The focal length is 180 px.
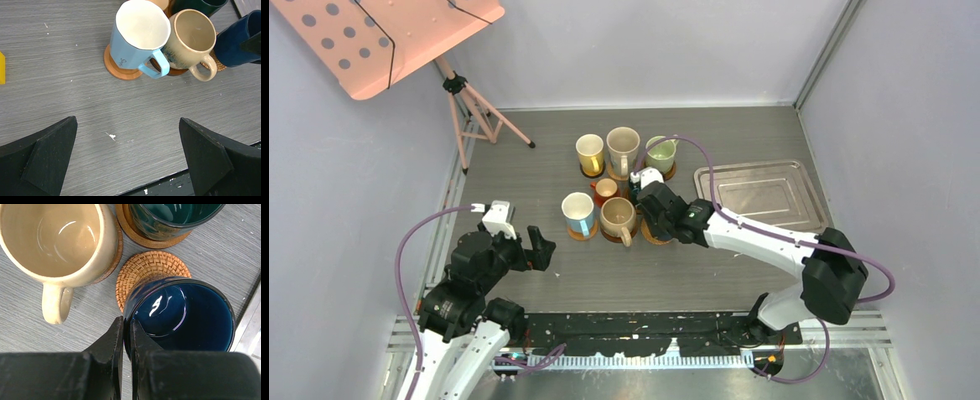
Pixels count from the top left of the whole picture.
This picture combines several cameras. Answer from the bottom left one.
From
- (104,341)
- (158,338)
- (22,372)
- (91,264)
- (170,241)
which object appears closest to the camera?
(22,372)

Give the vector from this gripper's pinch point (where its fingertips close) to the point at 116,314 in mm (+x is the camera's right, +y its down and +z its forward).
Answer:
(-17, 0, 100)

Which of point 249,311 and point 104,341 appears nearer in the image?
point 104,341

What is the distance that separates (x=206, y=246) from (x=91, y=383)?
0.25 m

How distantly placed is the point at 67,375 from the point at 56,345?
0.25 m

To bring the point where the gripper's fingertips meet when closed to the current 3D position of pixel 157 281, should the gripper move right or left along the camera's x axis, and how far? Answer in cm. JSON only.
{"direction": "right", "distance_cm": 2.5}

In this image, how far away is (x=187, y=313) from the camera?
7.64 inches

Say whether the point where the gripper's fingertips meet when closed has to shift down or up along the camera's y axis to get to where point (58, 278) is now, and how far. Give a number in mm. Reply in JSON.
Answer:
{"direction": "up", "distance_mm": 37}

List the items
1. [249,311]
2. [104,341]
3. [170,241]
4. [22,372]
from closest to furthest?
[22,372] → [104,341] → [170,241] → [249,311]

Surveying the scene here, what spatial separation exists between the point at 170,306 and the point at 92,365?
0.561 feet

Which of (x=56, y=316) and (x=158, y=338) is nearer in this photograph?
(x=56, y=316)

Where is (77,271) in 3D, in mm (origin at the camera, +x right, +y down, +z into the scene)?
(-43, -25, 145)

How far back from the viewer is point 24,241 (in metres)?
0.16

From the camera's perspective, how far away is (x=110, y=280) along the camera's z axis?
0.24 metres

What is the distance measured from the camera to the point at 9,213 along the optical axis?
140mm

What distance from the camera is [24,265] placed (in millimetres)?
144

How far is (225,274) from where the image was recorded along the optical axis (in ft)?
0.81

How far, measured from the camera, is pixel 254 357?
267mm

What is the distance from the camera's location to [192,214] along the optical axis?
0.21 m

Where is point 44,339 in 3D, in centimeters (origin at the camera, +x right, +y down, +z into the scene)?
(-12.3, 5.3, 25.1)

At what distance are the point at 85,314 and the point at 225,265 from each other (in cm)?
20.9

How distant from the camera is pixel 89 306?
9.70 inches

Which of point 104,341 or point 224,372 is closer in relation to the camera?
point 224,372

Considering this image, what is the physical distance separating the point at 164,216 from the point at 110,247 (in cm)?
11.2

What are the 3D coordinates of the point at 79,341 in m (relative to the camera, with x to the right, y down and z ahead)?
(-0.074, 0.057, 0.254)

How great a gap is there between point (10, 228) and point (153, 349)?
0.497 ft

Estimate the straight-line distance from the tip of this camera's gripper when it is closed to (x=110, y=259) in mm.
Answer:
63
